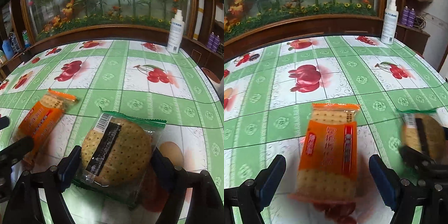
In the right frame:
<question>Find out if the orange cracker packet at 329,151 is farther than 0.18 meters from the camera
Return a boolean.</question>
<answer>False</answer>
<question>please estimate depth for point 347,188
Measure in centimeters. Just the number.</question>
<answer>10</answer>
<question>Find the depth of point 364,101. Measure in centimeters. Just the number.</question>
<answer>20</answer>
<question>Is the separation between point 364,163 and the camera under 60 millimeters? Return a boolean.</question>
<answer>False</answer>
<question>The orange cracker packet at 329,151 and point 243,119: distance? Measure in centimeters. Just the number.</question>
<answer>15</answer>
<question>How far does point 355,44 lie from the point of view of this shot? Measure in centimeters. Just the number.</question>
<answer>35</answer>
